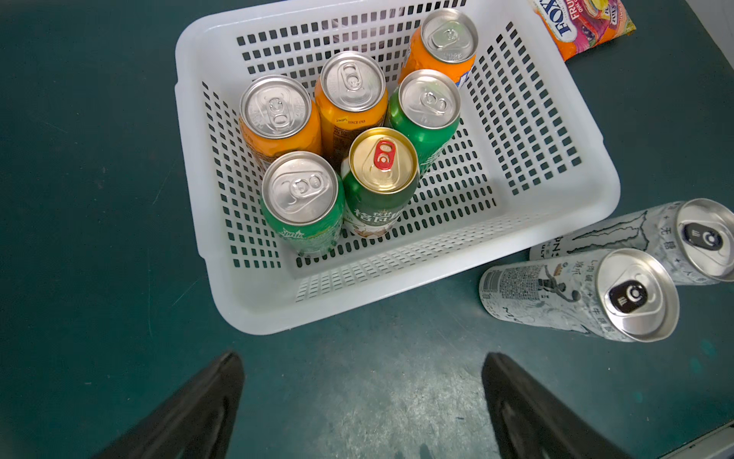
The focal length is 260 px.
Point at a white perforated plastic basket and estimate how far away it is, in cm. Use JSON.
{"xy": [357, 293], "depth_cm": 18.6}
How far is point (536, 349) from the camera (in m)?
0.29
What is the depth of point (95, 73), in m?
0.32
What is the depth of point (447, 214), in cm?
31.4
